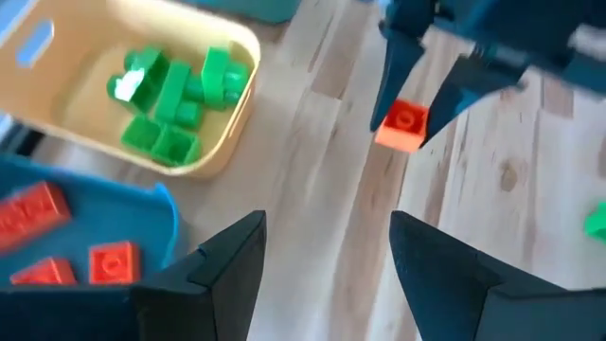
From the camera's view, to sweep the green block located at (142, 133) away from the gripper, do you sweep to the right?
no
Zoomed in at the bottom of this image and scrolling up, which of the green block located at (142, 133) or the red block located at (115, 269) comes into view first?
the red block
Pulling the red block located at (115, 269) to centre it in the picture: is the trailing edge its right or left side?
left
